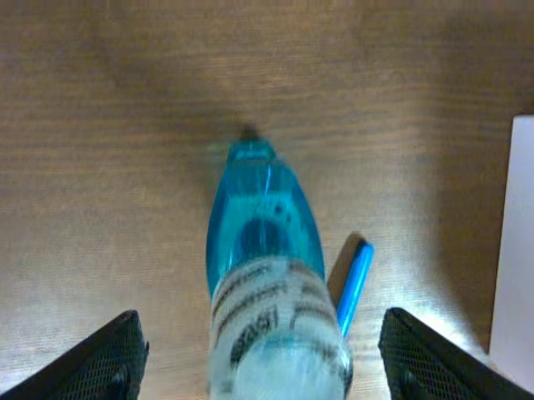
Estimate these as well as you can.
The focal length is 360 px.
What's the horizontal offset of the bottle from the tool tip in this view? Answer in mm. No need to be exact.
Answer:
4mm to the right
